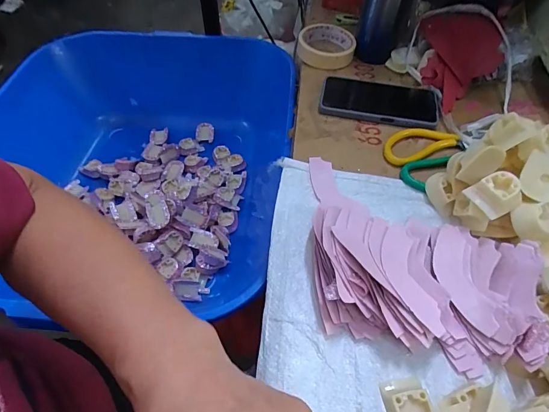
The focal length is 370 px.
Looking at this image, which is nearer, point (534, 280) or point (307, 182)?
point (534, 280)

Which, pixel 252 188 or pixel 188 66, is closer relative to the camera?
pixel 252 188

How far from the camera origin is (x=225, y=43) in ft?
2.404

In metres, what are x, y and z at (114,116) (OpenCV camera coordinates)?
(-0.350, -0.195, 0.807)

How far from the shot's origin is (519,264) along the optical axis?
354 millimetres

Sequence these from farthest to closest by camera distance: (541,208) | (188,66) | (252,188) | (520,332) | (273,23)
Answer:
1. (273,23)
2. (188,66)
3. (252,188)
4. (541,208)
5. (520,332)

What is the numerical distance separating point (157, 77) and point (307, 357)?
0.746 meters

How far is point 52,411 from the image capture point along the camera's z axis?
0.991 ft

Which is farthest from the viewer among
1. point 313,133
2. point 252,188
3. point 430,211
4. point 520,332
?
point 252,188

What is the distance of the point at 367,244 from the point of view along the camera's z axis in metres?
0.359

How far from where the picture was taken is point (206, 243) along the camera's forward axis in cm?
63.5

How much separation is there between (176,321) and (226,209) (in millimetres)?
475

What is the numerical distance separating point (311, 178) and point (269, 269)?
0.129 m

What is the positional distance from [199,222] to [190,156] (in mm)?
183

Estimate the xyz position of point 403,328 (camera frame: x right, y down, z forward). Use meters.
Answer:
(0.110, 0.104, 0.315)

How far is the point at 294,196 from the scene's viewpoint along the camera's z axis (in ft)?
1.420

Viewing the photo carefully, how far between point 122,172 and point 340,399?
1.960ft

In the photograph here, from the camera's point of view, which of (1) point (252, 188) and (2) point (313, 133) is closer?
(2) point (313, 133)

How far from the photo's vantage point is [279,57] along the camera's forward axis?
71.8cm

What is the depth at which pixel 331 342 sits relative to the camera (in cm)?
33.3

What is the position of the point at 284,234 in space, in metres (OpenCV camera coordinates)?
(0.011, 0.031, 0.405)

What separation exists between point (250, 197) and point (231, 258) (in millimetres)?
141

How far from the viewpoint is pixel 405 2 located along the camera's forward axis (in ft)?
1.698
